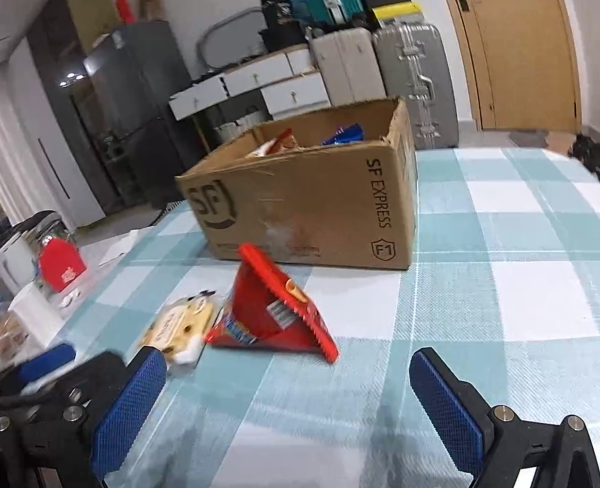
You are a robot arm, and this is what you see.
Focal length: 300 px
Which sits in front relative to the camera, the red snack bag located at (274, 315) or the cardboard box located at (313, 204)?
Closer: the red snack bag
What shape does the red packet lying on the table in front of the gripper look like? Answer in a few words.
Roughly a triangle or pyramid
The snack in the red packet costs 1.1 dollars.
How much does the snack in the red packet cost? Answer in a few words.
1.1 dollars
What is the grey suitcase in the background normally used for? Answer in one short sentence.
It is used to carry clothes and belongings when travelling.
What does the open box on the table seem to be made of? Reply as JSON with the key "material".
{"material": "cardboard"}
